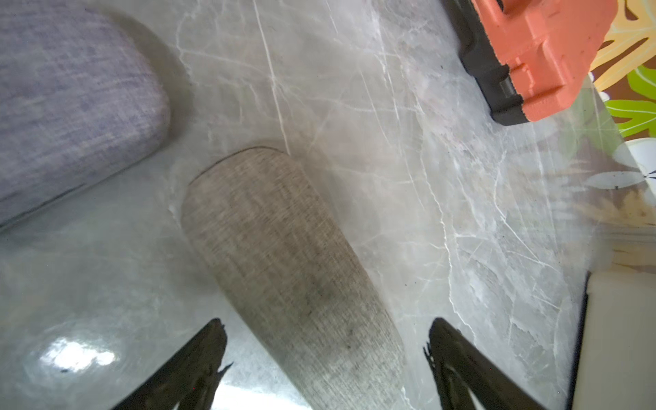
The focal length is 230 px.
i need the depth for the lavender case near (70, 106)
Roughly 0.075 meters from the viewpoint.
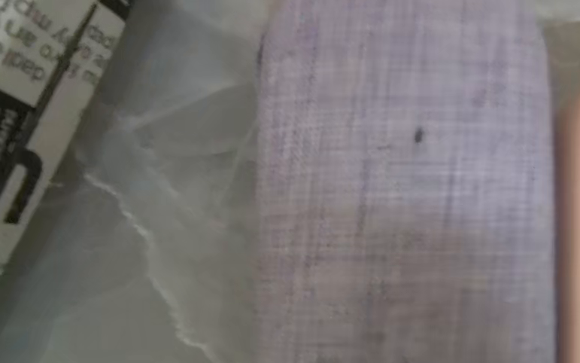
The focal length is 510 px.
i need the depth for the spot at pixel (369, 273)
Roughly 0.090 meters from the viewpoint.
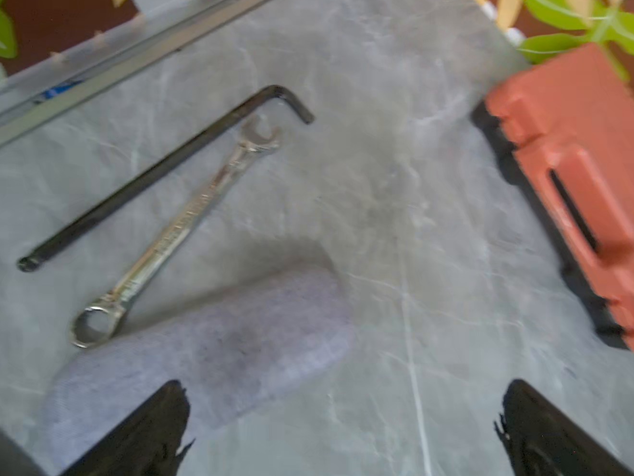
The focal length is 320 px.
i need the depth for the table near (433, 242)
Roughly 0.276 meters from the viewpoint.
